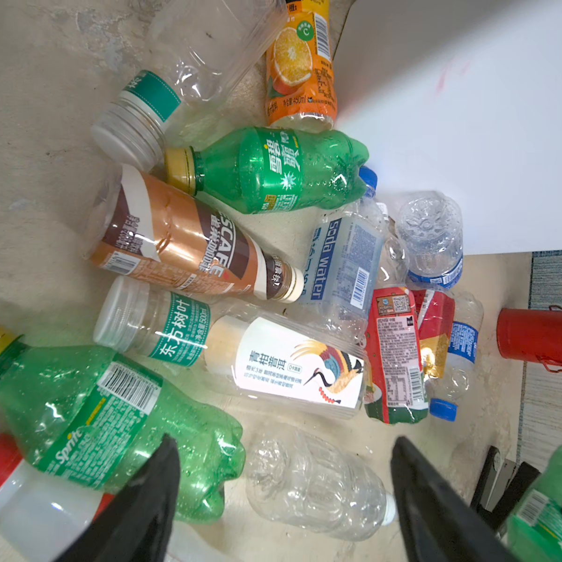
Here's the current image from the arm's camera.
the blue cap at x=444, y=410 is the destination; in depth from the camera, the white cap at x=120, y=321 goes farther
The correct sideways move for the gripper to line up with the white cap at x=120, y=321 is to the left.
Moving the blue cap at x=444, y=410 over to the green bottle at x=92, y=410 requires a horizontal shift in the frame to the left.
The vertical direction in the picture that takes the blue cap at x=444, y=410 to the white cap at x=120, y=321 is up.
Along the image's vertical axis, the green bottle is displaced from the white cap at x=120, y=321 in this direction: down.
